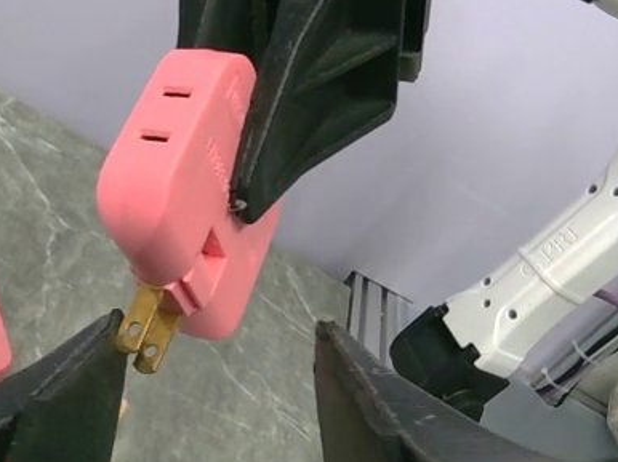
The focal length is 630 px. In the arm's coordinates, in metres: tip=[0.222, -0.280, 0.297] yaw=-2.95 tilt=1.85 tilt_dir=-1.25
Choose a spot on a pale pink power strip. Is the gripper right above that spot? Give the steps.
Pale pink power strip: pixel (167, 173)
Where the gripper would land: below the picture
Offset right in the picture ≈ -0.026 m
Offset up in the picture ≈ -0.004 m
Picture right, in the arm's axes = (cos(yaw), sin(yaw)) = (cos(-2.95), sin(-2.95)) = (-0.982, -0.190)
Picture up, in the arm's axes = (-sin(yaw), cos(yaw)) = (0.190, -0.982)
Move = offset right × picture right + offset up × picture up = -0.026 × (-0.982, -0.190) + (-0.004) × (0.190, -0.982) = (0.025, 0.009) m
Target = tip + move = (0.222, -0.280) + (0.025, 0.009) = (0.247, -0.271) m
Length of the move = √(0.025² + 0.009²) = 0.027 m
Lined up (within 0.02 m)? 0.027 ≥ 0.02, so no
